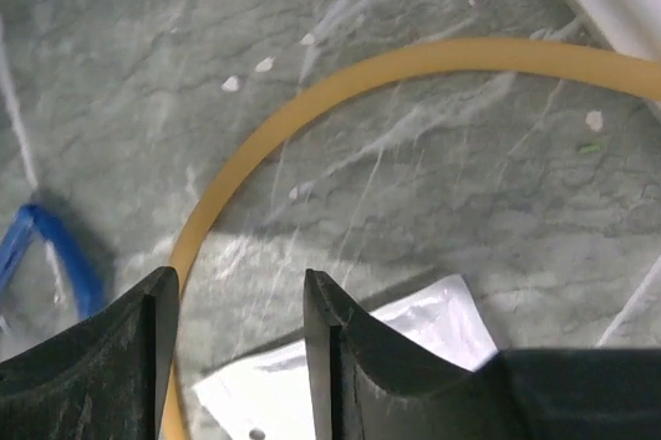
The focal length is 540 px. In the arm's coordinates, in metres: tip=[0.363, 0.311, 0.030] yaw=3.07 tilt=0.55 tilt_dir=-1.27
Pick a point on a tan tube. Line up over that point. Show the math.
Tan tube: at (656, 82)
Going straight down, the gripper lands at: (256, 257)
Offset right in the picture ≈ 0.092 m
Offset up in the picture ≈ 0.056 m
Picture right, in the arm's axes = (cos(yaw), sin(yaw)) = (cos(3.07), sin(3.07)) = (-0.997, 0.072)
Picture up, in the arm's axes = (-sin(yaw), cos(yaw)) = (-0.072, -0.997)
Move = offset right × picture right + offset up × picture up = 0.092 × (-0.997, 0.072) + 0.056 × (-0.072, -0.997) = (-0.096, -0.049) m
Target = tip + move = (0.363, 0.311) + (-0.096, -0.049) = (0.267, 0.262) m
Distance to move = √((-0.096)² + (-0.049)²) = 0.108 m
Lined up to begin with (within 0.02 m)? 0.108 ≥ 0.02, so no
